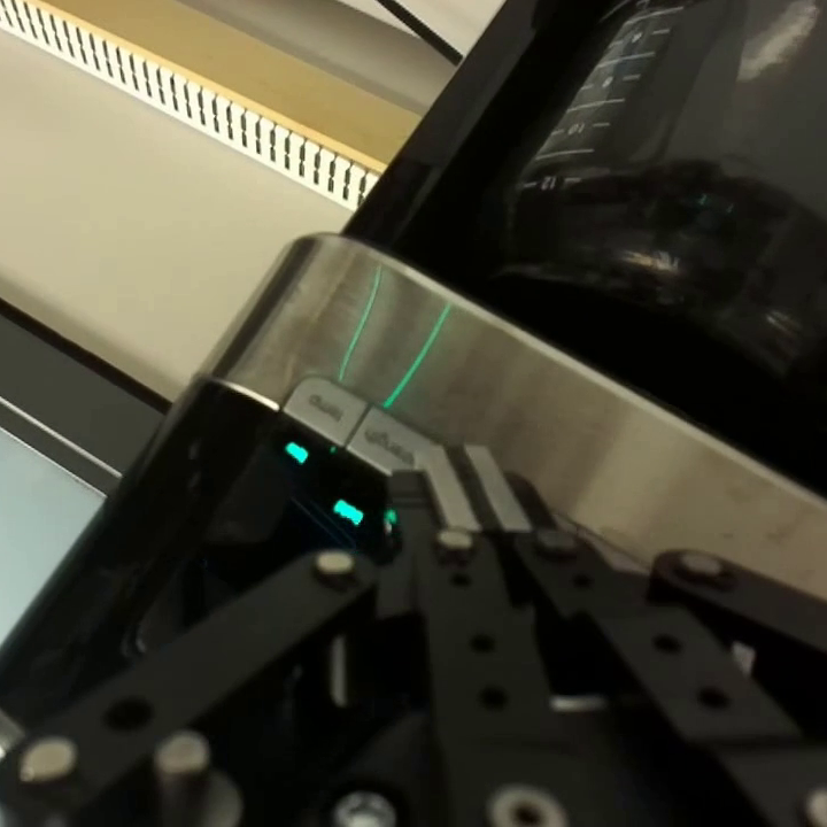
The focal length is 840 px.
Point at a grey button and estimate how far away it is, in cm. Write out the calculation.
Pixel: (324, 406)
Edge pixels: (294, 391), (355, 425)
Size in pixels = √((355 - 294)² + (425 - 391)²) = 70 px
Physical size ≈ 1.6 cm
Distance = focal length · physical size / size in pixels = 840 · 1.6 / 70 = 19.2 cm
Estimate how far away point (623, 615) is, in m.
0.104
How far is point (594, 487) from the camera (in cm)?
17.9
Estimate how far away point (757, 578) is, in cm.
12.0
